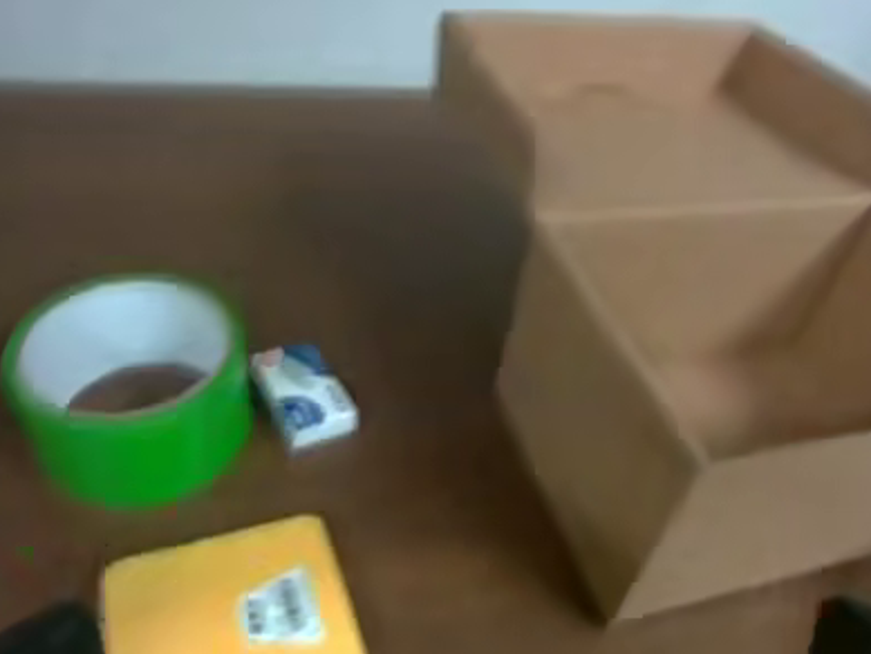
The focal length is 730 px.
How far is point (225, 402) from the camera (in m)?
0.290
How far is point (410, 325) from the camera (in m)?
0.394
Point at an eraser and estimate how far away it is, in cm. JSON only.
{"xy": [303, 395], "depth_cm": 32.7}
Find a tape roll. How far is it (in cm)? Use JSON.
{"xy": [130, 388], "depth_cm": 33.6}
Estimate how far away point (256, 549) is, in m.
0.271
